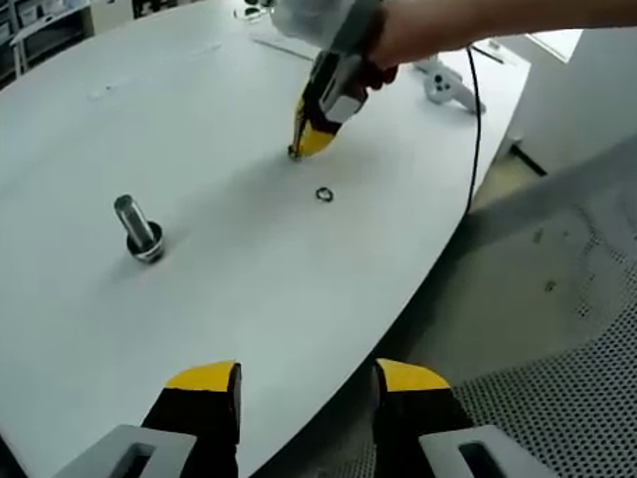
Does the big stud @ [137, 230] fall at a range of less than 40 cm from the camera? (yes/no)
Yes

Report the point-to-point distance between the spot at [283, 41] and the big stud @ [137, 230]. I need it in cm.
About 57.0 cm

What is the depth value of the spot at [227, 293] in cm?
About 23.3 cm

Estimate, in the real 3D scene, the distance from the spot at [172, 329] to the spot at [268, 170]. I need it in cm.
About 19.4 cm

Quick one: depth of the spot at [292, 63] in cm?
About 49.0 cm

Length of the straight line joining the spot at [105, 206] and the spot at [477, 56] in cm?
About 119.9 cm

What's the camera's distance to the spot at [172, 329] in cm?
About 20.8 cm

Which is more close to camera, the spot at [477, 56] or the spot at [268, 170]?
The spot at [268, 170]

